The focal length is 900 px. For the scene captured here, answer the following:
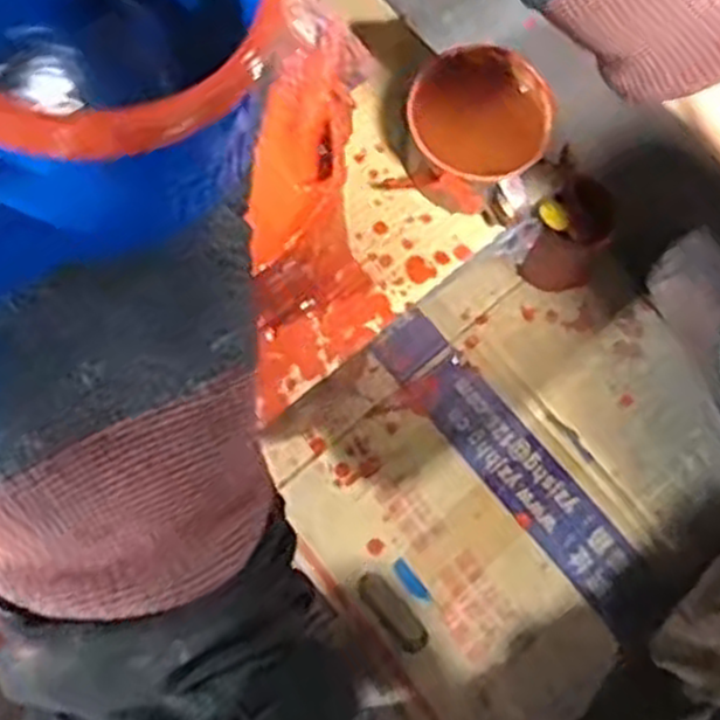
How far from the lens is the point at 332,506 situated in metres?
0.803

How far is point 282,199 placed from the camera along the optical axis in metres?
0.568

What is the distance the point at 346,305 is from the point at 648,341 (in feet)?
1.148

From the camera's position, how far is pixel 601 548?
0.795 m

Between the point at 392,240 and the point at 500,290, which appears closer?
the point at 392,240

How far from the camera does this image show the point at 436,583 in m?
0.792

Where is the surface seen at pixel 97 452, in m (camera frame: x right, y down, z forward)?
(-0.063, 0.021, 0.230)

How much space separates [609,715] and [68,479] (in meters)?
0.669

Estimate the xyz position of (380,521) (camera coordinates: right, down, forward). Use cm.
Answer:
(1.9, 13.0, 79.8)

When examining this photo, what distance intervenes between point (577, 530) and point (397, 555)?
15.4 cm

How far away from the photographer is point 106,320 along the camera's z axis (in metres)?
0.231

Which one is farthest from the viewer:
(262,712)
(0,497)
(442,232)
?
(442,232)

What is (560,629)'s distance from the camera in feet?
2.554

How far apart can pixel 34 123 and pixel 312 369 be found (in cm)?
44.2

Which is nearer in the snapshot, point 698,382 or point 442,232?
point 442,232

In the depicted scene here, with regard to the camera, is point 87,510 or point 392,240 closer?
point 87,510

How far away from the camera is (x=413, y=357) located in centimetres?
83.6

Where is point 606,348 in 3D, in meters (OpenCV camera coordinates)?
(0.224, -0.013, 0.824)

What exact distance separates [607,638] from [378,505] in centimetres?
21.1

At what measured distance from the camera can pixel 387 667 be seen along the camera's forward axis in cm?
78.0

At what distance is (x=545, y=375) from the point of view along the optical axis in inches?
32.55

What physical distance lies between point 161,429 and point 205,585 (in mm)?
42

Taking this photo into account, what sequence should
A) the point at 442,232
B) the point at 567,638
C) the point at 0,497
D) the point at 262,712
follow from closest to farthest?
the point at 0,497 → the point at 262,712 → the point at 442,232 → the point at 567,638
